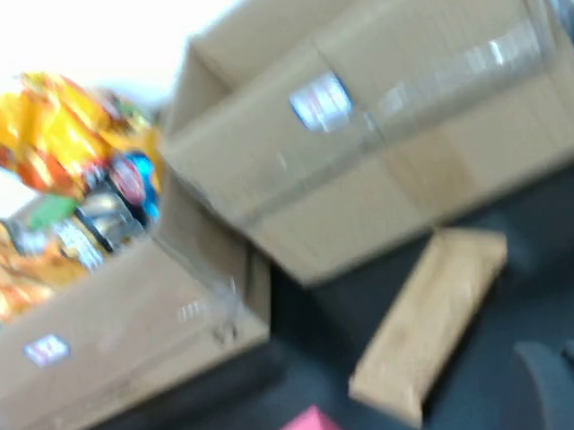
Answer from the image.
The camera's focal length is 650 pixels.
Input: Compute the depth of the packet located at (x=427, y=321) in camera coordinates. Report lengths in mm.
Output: Close to 431 mm.
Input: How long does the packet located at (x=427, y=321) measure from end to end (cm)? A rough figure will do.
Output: close to 14 cm
